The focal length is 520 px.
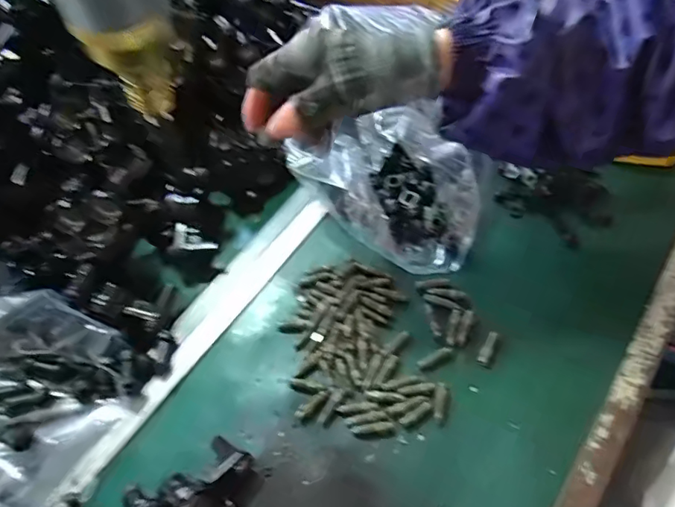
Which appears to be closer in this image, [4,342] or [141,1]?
[141,1]

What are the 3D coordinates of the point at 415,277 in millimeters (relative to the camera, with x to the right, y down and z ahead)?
(64, 20, 429)

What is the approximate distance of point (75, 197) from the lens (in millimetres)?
440

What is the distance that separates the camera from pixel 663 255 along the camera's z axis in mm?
423

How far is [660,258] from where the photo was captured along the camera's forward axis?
422 mm

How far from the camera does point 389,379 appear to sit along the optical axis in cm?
38.6

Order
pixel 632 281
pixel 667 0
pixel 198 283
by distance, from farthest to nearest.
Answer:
pixel 198 283, pixel 632 281, pixel 667 0

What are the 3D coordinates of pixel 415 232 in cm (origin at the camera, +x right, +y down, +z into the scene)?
(6.8, -1.9, 45.4)

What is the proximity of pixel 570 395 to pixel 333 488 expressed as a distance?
18.0cm

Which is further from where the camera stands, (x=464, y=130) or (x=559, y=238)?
(x=559, y=238)

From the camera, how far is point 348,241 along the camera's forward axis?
1.504 ft

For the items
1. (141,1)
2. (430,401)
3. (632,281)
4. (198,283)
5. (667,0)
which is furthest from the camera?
(198,283)

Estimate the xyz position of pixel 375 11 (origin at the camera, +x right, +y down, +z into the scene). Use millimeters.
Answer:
(37, -238, 514)

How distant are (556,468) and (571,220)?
0.21 metres

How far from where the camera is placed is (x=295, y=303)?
16.90 inches

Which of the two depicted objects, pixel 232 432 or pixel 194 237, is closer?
pixel 232 432

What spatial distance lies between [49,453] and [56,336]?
0.09 m

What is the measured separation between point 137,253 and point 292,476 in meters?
0.25

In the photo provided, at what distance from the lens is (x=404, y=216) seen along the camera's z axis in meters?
0.46

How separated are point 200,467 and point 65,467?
3.86 inches

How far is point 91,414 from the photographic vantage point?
391mm

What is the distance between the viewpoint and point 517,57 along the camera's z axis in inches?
11.37

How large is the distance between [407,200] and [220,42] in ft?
0.81
